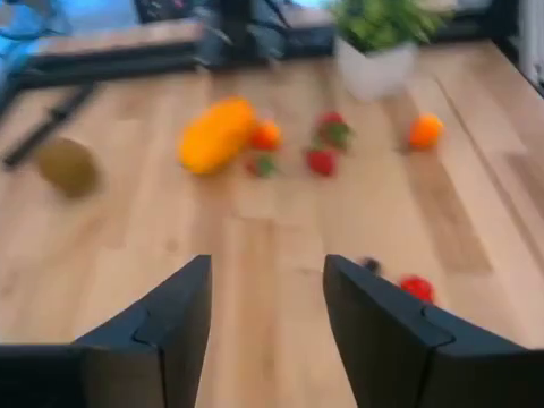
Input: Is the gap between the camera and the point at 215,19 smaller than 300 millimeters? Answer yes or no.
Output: no
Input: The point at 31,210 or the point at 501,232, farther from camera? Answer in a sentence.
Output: That's the point at 31,210.
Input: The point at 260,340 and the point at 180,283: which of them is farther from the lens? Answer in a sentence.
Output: The point at 260,340 is the more distant one.
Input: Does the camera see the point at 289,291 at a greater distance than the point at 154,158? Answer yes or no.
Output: no
